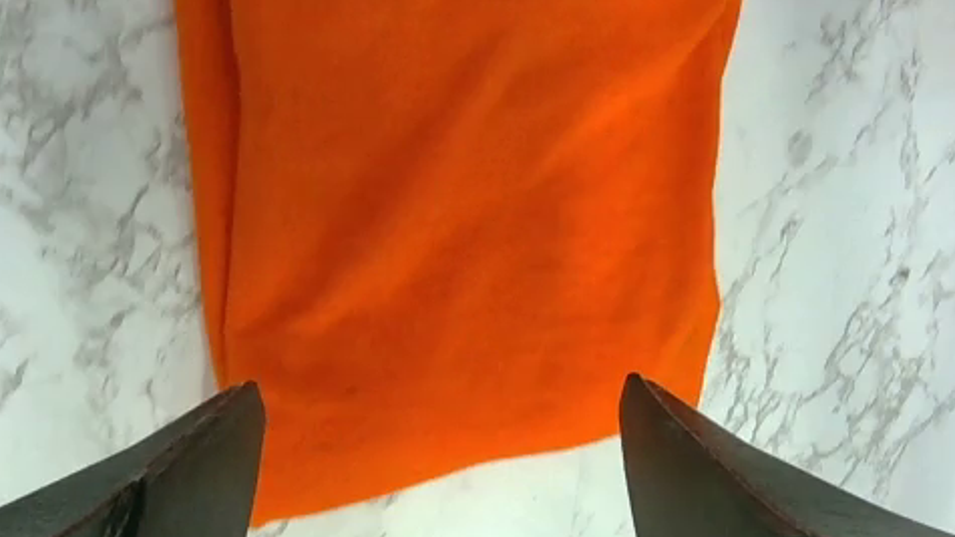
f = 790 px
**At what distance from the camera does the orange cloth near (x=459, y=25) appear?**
It's about 19.4 centimeters away.

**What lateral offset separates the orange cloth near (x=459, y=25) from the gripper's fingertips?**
Probably 0.5 centimeters to the right.

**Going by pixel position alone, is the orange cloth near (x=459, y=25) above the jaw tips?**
Yes.

